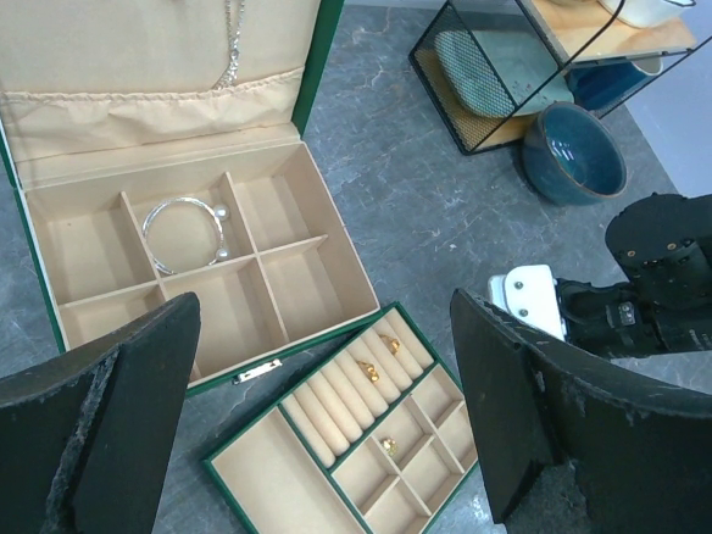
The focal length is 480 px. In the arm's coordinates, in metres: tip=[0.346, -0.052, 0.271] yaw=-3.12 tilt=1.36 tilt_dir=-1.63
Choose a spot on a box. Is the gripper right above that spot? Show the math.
Box: at (100, 51)
Where the gripper would land: (207, 410)
Error right in the image ≈ -0.108 m
Error up in the image ≈ 0.189 m
Image right, in the arm's axes = (cos(yaw), sin(yaw)) = (cos(-3.12), sin(-3.12)) = (-1.000, -0.022)
Image up, in the arm's axes = (-sin(yaw), cos(yaw)) = (0.022, -1.000)
Move = error right × image right + error up × image up = -0.108 × (-1.000, -0.022) + 0.189 × (0.022, -1.000) = (0.112, -0.187) m
New position = tip + move = (0.346, -0.052) + (0.112, -0.187) = (0.458, -0.239) m
Length of the move = √(0.112² + (-0.187)²) = 0.218 m
Lined up (within 0.02 m)? 0.218 ≥ 0.02, so no
